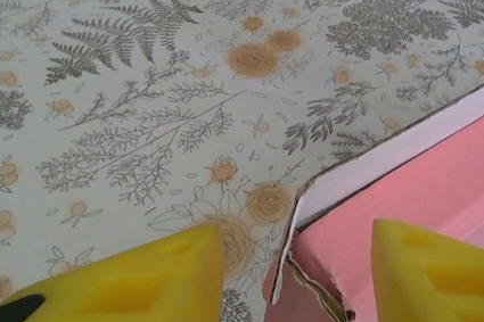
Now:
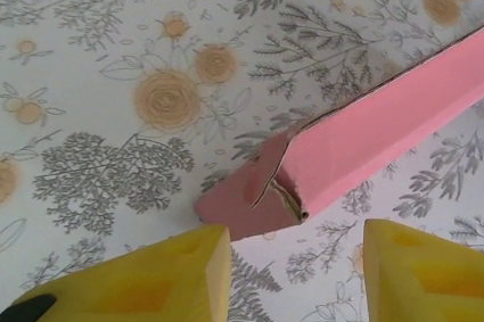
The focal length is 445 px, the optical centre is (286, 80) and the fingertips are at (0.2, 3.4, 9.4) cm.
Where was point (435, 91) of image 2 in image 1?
out of view
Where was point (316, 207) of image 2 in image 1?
[363, 303]
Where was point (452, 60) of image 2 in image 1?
out of view
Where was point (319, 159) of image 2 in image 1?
[358, 240]
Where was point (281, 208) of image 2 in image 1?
[320, 311]
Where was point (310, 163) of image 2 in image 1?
[347, 246]
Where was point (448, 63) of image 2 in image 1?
out of view
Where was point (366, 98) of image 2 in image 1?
[409, 165]
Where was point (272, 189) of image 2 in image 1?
[301, 281]
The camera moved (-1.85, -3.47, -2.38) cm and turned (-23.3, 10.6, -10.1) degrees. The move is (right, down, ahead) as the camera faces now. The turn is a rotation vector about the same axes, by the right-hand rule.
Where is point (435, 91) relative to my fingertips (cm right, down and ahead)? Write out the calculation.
Match in image 1: out of view, so can't triangulate
Depth ≈ 18.5 cm
Right of the camera = (x - centre x) · depth / focal length = (435 - 286) · 18.5 / 445 = 6.2 cm
Down from the camera = (y - centre y) · depth / focal length = (91 - 80) · 18.5 / 445 = 0.5 cm
From the fingertips = (right, down, depth) - fingertips = (6.2, 0.5, 18.5) - (0.2, 3.4, 9.4) = (6.0, -2.9, 9.1) cm
Would the fingertips close on that exact spot? no
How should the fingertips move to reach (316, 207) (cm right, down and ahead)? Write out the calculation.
Match in image 1: (363, 303)
Lens distortion: small
Without the rotation = (363, 303) rotated by (23.3, -10.6, 10.1) degrees = (255, 107)
Disparity in y = 107 - 207 = -100 px
Pixels from centre = 107 - 80 = 27 px
Depth = (focal length · move down - pixels from centre · move ahead) / disparity = (445 · (-3.47) - 27 · (-2.38)) / (-100) = (-1544.15 - (-64.26)) / (-100) = -1479.89 / (-100) = 14.8 cm
Right of the camera = (x - centre x) · depth / focal length = (316 - 286) · 14.8 / 445 = 1.0 cm
Down from the camera = (y - centre y) · depth / focal length = (207 - 80) · 14.8 / 445 = 4.2 cm
From the fingertips = (right, down, depth) - fingertips = (1.0, 4.2, 14.8) - (0.2, 3.4, 9.4) = (0.8, 0.8, 5.4) cm
Would the fingertips close on that exact spot? no
